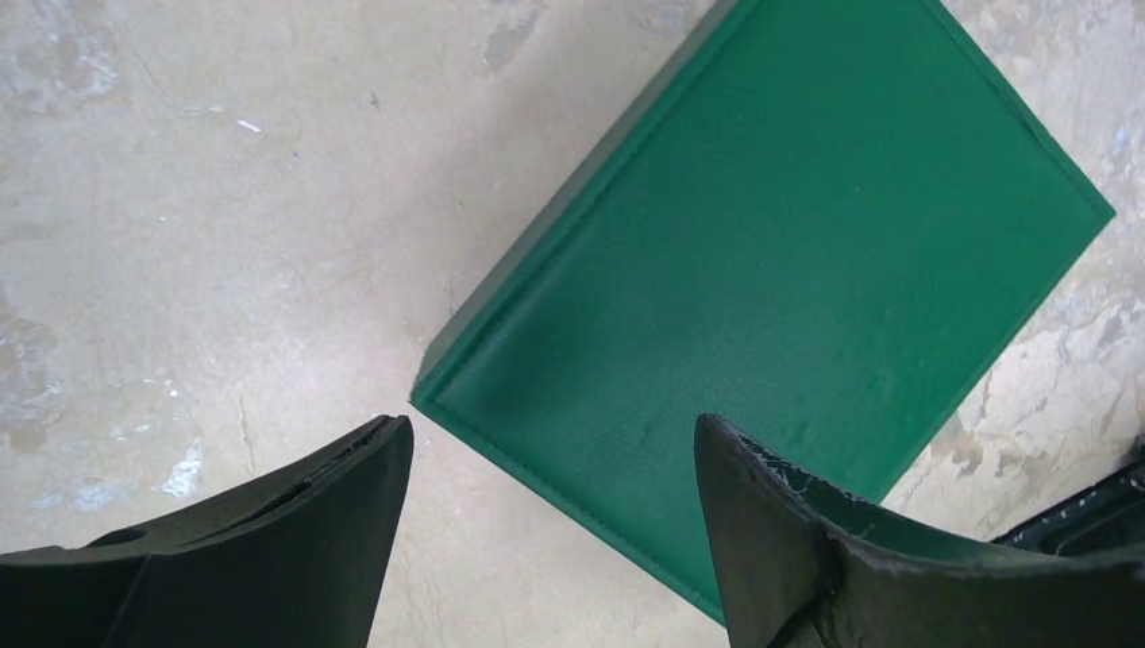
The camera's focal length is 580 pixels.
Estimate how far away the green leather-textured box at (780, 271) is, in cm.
20.9
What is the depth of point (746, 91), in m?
0.195
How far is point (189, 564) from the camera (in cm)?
6.3
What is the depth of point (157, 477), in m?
0.261
